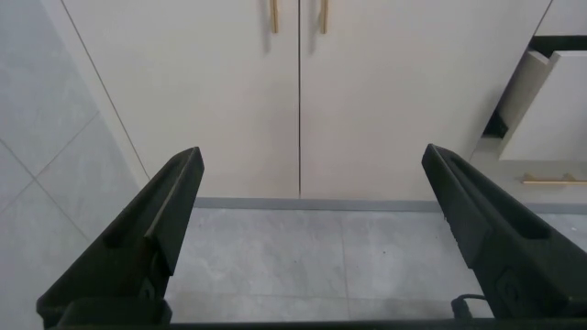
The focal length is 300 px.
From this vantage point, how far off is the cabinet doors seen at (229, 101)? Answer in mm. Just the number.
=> 666
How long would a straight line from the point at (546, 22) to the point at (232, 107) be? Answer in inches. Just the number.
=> 24
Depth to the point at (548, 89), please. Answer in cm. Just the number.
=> 54
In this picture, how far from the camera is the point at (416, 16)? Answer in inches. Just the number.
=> 21
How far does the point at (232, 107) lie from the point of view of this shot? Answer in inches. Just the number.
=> 27
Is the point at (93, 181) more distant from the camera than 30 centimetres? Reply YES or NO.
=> YES
